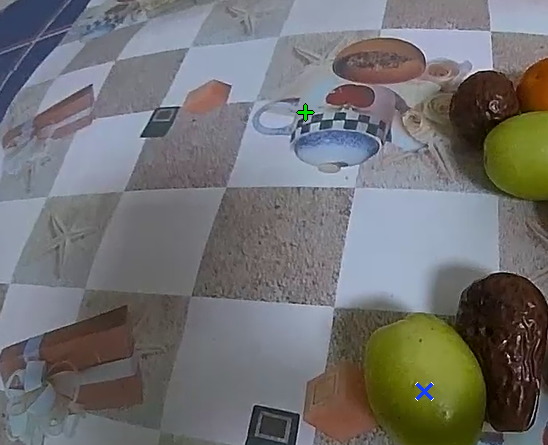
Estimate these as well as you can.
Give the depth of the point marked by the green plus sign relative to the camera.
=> 26.1 centimeters or so.
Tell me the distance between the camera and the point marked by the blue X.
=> Approximately 13.2 centimeters.
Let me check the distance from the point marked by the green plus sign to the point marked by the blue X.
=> Approximately 17.1 centimeters.
